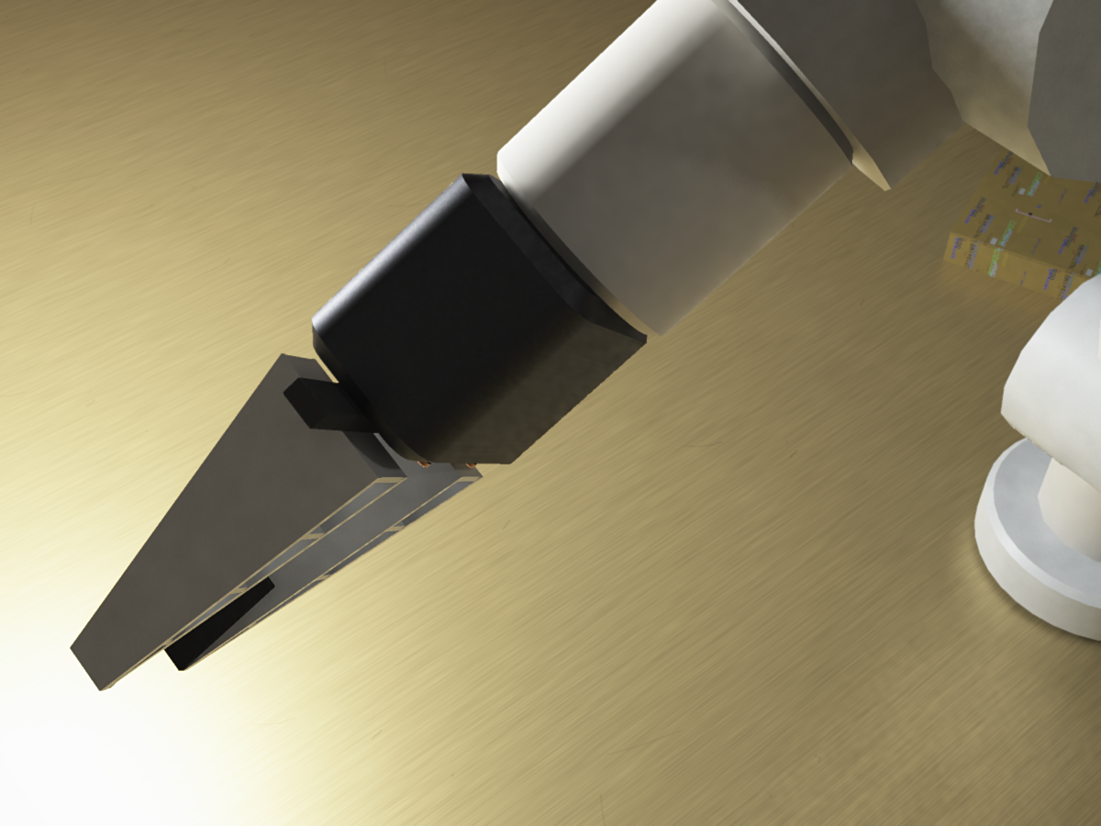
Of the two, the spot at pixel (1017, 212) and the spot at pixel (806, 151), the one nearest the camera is the spot at pixel (806, 151).
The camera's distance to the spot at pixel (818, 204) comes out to 110.2 cm.
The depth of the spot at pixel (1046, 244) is 103.1 cm.
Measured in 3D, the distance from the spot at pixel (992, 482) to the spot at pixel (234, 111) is 67.4 cm.
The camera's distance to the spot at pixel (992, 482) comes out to 85.9 cm.
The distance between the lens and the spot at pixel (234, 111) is 118.0 cm.
